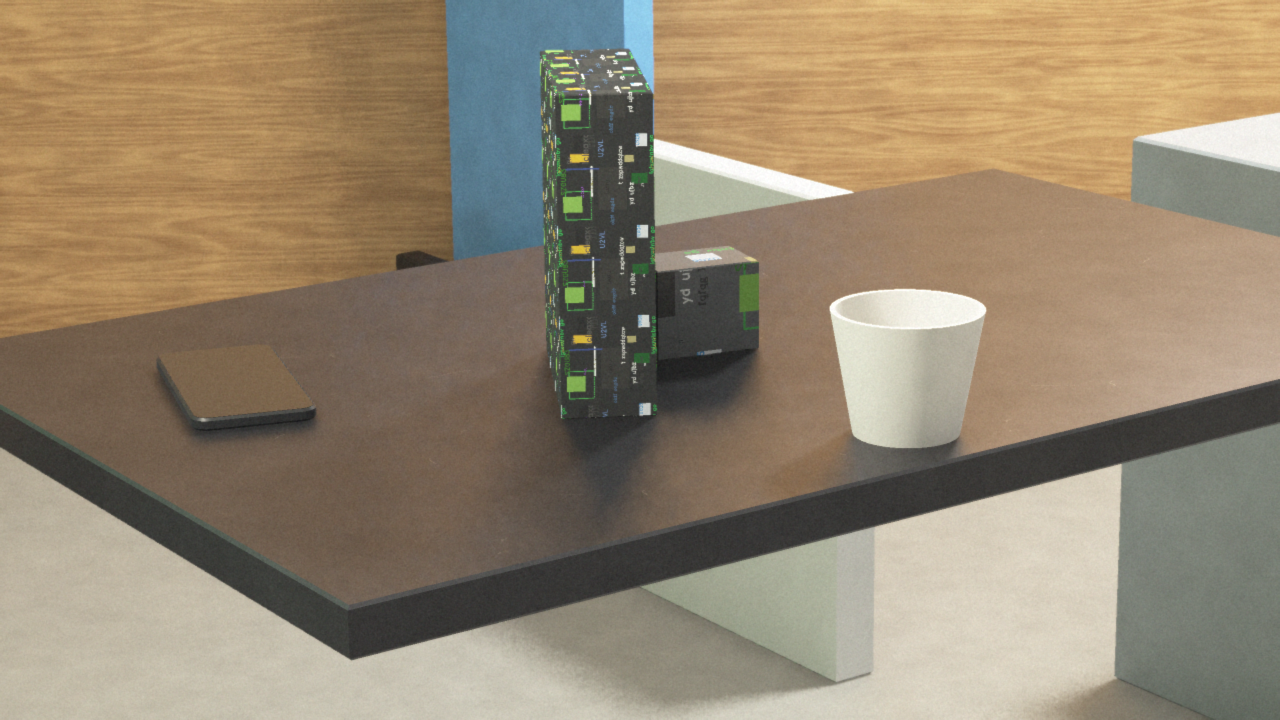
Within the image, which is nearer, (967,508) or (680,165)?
(680,165)

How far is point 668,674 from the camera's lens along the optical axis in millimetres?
3471

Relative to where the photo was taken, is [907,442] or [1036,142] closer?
[907,442]

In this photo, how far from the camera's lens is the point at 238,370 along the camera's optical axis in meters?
1.82

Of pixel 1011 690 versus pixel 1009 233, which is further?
pixel 1011 690

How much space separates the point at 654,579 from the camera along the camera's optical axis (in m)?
1.53

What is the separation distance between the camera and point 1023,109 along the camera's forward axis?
15.486 ft

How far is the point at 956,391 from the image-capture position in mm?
1662

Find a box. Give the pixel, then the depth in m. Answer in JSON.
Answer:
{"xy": [599, 232], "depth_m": 1.702}

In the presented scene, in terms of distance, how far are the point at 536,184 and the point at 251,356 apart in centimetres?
266.5

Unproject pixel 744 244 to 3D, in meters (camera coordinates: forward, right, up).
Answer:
(2.169, 0.080, 0.088)

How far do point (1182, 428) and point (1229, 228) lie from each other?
48.6cm

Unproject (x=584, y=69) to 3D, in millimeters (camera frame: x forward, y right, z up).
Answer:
(1761, -34, 181)

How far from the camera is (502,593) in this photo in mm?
1478

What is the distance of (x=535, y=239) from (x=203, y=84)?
635 millimetres

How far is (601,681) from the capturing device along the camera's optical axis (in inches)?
135.91

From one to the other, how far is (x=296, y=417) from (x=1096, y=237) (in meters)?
0.73

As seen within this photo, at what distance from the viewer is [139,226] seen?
4.75 metres
